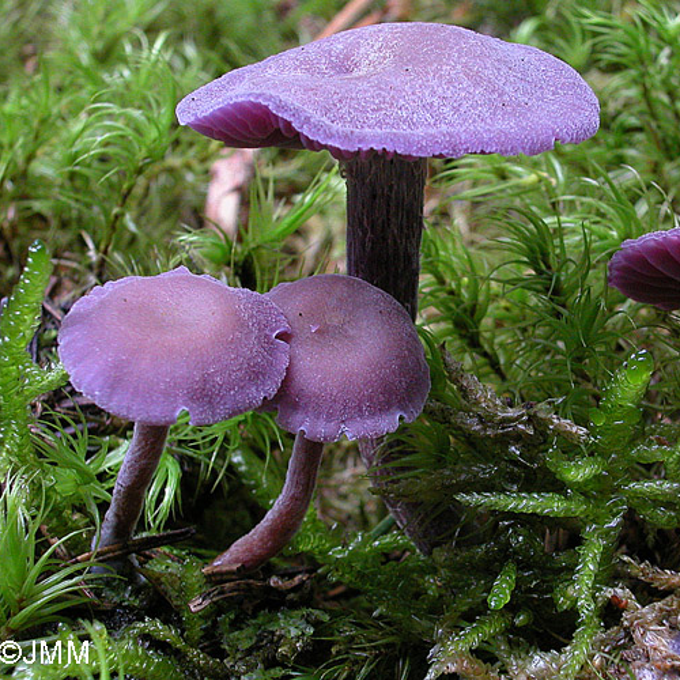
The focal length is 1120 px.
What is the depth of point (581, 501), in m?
0.114
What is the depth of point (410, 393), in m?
0.110
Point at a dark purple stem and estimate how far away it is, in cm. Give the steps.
Position in the image: (400, 279)
Edge pixels: (378, 157), (422, 551)
Size in the image = sqrt((422 - 378)**2 + (551 - 157)**2) = 396 px
Physical size ~ 4.3 cm
Depth = focal length * physical size / size in the image = 1120 * 4.3 / 396 = 12.2 cm
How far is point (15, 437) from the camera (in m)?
0.113
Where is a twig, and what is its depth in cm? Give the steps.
Position in the image: (135, 546)
Edge pixels: (68, 562), (193, 531)
Size in the image = sqrt((193 - 68)**2 + (562 - 531)**2) = 129 px
Physical size ~ 1.4 cm
Depth = focal length * physical size / size in the image = 1120 * 1.4 / 129 = 12.2 cm
